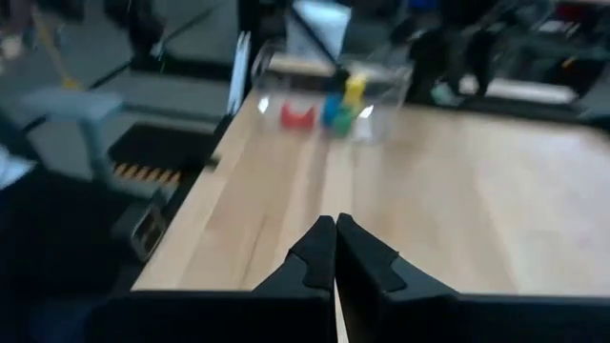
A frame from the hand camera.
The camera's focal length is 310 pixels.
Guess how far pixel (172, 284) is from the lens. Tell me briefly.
In camera coordinates, pixel (172, 284) has a depth of 0.326 m.

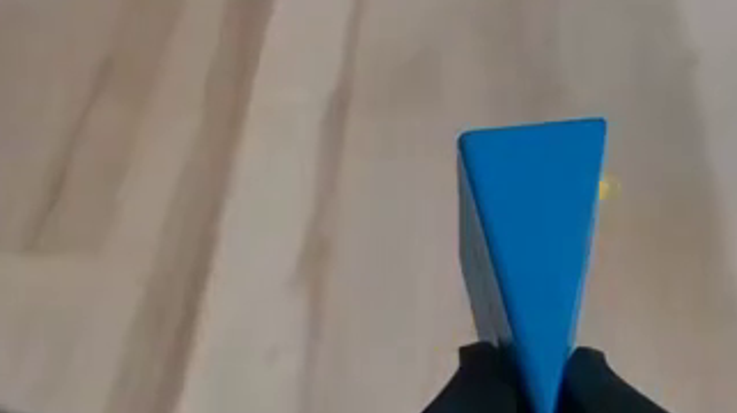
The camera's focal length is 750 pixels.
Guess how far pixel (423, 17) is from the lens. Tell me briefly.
In camera coordinates, pixel (423, 17) has a depth of 0.423 m.

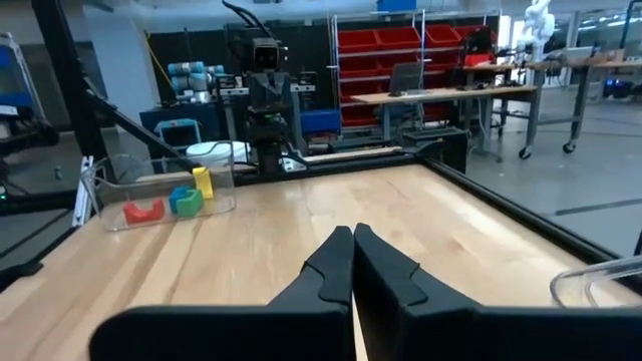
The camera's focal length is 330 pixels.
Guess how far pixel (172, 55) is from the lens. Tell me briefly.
In camera coordinates, pixel (172, 55) has a depth of 4.127 m.

